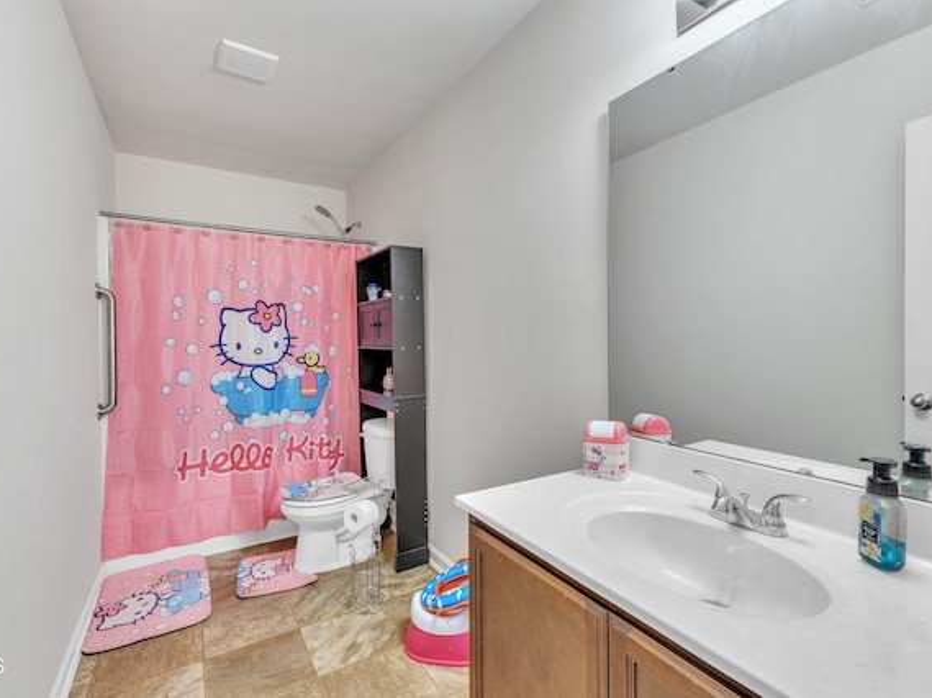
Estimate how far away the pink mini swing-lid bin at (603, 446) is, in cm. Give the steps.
Edges: (607, 420), (607, 479)
Actual span ~ 17.0 cm
Span in pixels = 479 - 420 = 59 px
Focal length ~ 450 px
Distance = focal length * actual span / span in pixels = 450 * 17.0 / 59 = 129.7 cm
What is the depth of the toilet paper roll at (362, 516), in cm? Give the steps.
Edges: (343, 518), (381, 518)
Actual span ~ 18.8 cm
Span in pixels = 381 - 343 = 38 px
Distance = focal length * actual span / span in pixels = 450 * 18.8 / 38 = 222.6 cm
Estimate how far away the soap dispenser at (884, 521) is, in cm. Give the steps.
Edges: (882, 457), (882, 571)
Actual span ~ 20.1 cm
Span in pixels = 571 - 457 = 114 px
Distance = focal length * actual span / span in pixels = 450 * 20.1 / 114 = 79.3 cm
